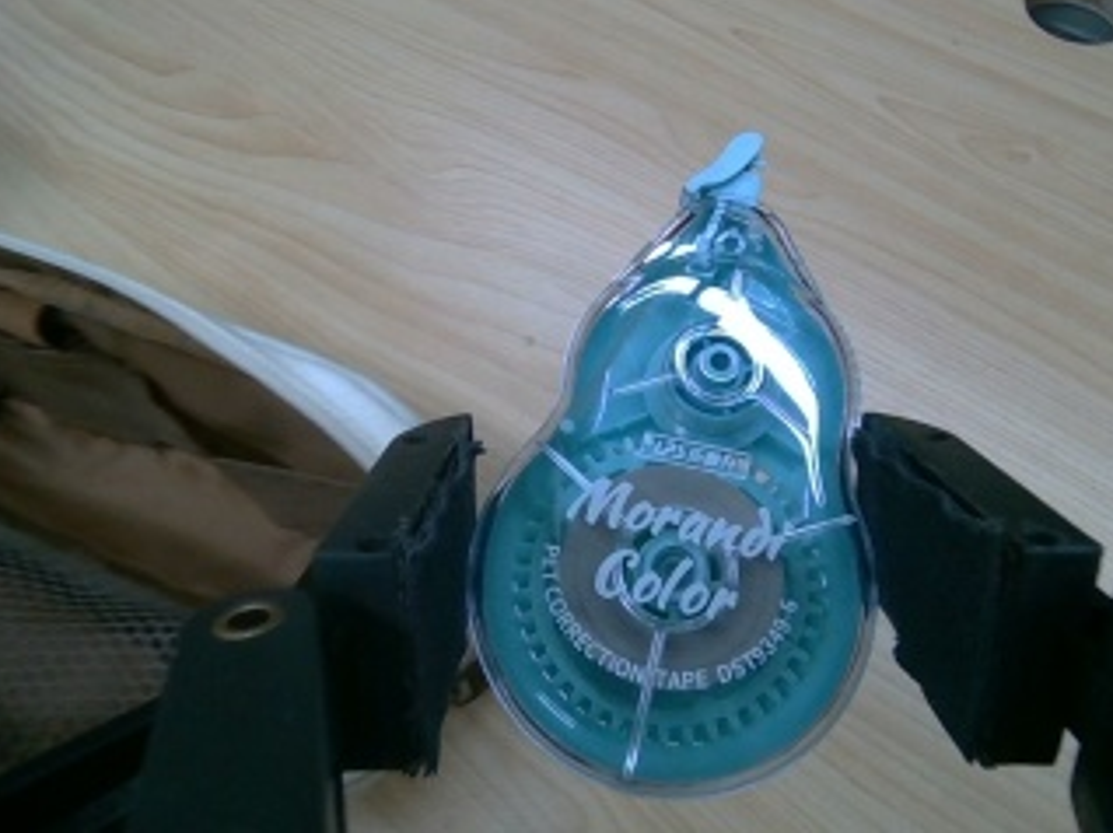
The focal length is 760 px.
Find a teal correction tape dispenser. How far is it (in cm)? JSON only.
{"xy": [670, 600], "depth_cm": 7.8}
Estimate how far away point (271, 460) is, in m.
0.252
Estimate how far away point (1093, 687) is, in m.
0.067
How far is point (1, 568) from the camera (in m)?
0.210
